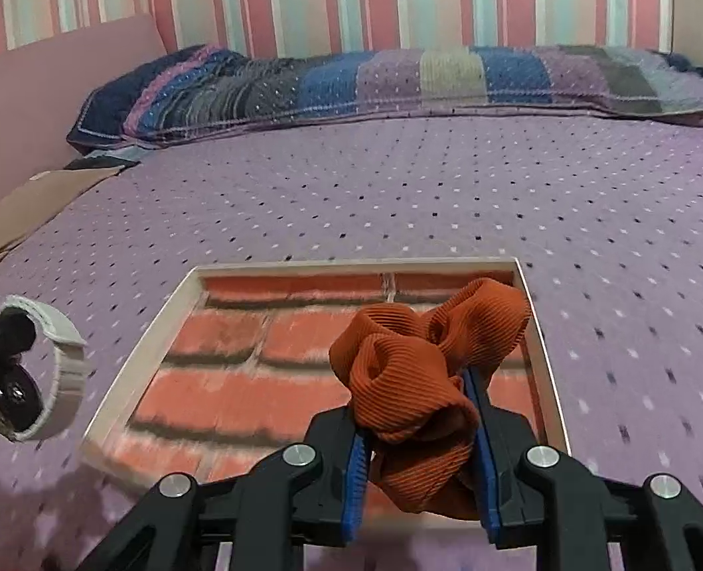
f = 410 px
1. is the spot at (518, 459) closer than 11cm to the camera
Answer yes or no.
yes
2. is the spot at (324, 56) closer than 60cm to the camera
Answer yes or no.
no
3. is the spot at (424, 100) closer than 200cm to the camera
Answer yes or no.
yes
